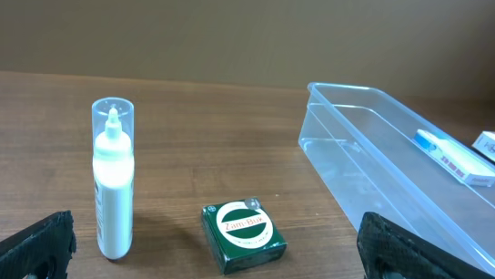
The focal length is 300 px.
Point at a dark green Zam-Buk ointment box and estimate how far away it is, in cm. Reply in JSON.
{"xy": [247, 241], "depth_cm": 27.0}
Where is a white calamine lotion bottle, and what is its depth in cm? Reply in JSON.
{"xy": [113, 108], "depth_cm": 21.3}
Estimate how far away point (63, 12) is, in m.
0.514
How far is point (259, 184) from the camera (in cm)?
37.8
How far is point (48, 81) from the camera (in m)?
0.532
